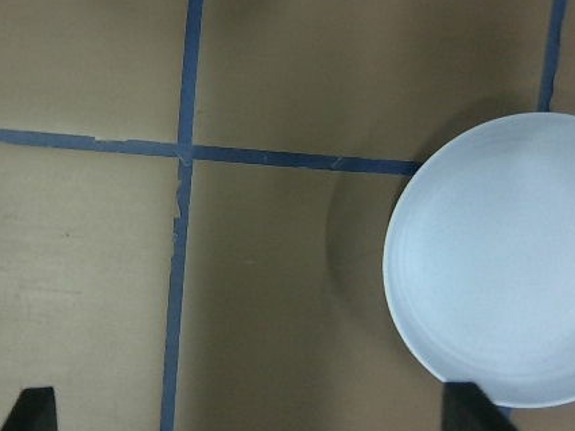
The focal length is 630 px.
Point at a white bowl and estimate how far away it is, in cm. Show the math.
Position in the image: (505, 263)
Opposite edges: (505, 118), (505, 404)
Span in the image = 404 − 118 = 286 px
Physical span ≈ 19.4 cm
Depth = focal length × physical span / span in the image = 630 × 19.4 / 286 = 42.7 cm
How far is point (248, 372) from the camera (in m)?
0.45
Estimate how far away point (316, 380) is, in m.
0.45
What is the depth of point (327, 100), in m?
0.43
